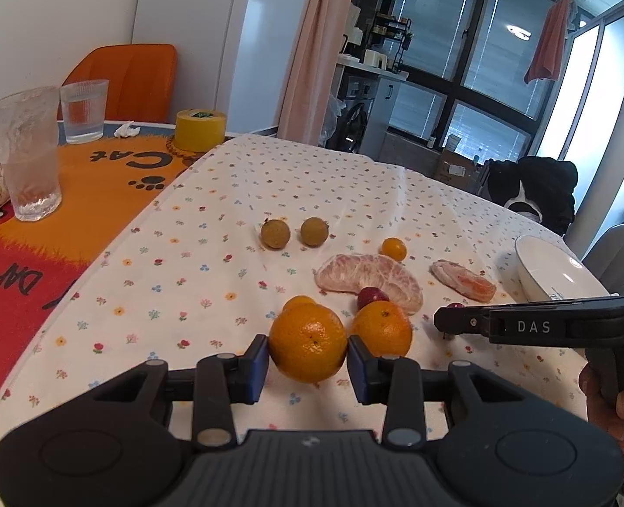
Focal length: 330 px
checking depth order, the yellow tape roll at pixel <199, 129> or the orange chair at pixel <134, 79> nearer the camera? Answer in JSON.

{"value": "yellow tape roll"}

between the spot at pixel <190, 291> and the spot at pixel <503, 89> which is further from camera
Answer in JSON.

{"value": "spot at pixel <503, 89>"}

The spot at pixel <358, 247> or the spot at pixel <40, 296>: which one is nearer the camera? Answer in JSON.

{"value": "spot at pixel <40, 296>"}

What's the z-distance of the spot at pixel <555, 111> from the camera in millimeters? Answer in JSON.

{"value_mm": 1788}

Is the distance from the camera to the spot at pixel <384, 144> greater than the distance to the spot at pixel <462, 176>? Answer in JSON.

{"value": true}

